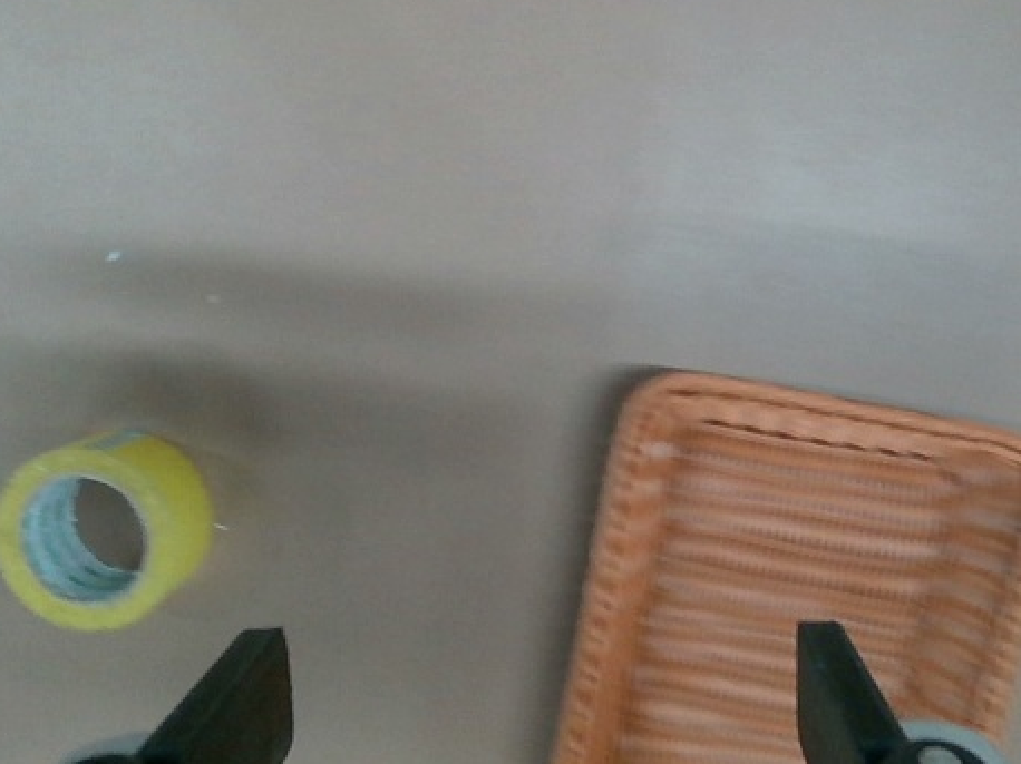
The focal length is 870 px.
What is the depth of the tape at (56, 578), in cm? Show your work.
True span: about 10.9 cm
Edge pixels: (72, 443), (135, 620)
Span in pixels = sqrt((135 - 72)^2 + (620 - 443)^2) = 188 px
Distance = focal length * true span / span in pixels = 870 * 10.9 / 188 = 50.4 cm
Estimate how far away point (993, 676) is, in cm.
48.2
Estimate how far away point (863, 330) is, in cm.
52.1
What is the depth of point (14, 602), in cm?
55.6
